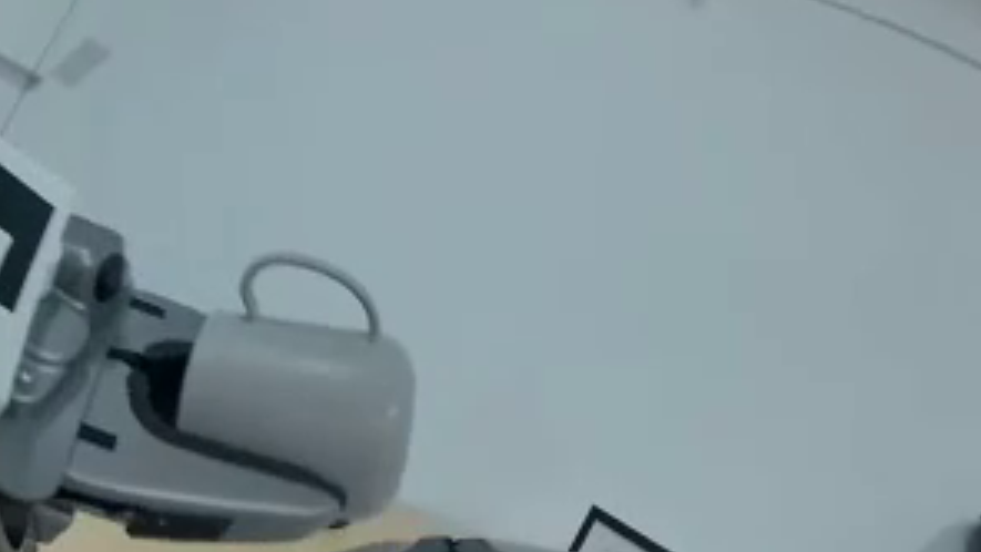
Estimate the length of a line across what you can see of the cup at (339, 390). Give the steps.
Actual size ≈ 9.5 cm
Opposite edges: (205, 326), (412, 425)
Apparent size = √((412 - 205)² + (425 - 326)²) = 229 px
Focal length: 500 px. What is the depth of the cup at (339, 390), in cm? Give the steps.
Depth = focal length · actual size / apparent size = 500 · 9.5 / 229 = 20.7 cm
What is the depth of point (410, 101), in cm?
114.1
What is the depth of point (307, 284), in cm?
114.1
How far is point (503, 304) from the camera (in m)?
1.041
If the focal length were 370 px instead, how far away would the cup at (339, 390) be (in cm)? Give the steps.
Depth = focal length · actual size / apparent size = 370 · 9.5 / 229 = 15.3 cm
